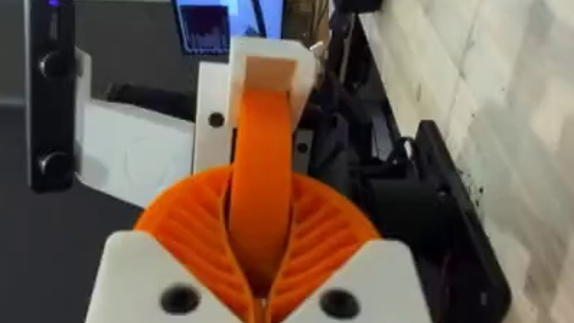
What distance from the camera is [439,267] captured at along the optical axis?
43.0 centimetres

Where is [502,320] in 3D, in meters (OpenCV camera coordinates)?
(0.137, 0.102, 0.351)

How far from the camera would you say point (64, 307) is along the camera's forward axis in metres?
2.35

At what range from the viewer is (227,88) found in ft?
0.83

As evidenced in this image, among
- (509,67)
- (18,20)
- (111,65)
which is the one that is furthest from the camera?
(111,65)

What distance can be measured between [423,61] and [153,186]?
324 millimetres

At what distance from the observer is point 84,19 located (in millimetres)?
3113

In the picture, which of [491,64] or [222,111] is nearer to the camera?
[222,111]

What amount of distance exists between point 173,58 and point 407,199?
10.202 ft

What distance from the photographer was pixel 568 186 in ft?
0.95

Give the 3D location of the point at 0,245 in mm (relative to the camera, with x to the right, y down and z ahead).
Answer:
(-1452, 430, 2565)

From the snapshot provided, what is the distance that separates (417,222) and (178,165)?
19.7 centimetres

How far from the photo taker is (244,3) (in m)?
1.68

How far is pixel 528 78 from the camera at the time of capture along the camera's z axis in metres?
0.33

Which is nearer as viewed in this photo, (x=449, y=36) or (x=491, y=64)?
(x=491, y=64)

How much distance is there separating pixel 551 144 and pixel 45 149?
0.30m

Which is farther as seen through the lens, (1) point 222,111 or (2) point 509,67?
(2) point 509,67

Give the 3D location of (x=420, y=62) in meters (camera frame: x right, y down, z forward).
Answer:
(0.131, -0.098, 0.535)

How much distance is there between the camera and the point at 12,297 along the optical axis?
2.36 meters

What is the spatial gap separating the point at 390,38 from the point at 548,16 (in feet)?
1.12

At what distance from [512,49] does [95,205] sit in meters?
2.77

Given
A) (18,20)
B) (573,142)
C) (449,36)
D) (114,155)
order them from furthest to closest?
(18,20), (449,36), (114,155), (573,142)

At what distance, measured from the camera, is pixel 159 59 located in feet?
10.93
